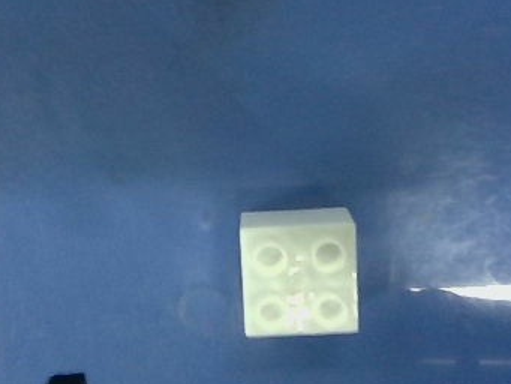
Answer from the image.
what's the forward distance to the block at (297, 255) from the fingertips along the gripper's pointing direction 3.4 cm
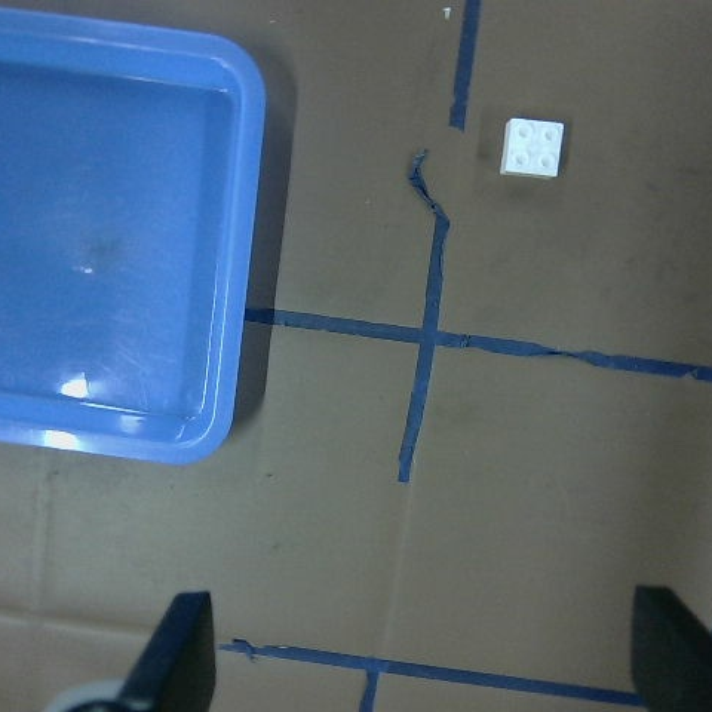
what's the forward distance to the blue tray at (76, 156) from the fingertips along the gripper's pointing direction 30.0 cm
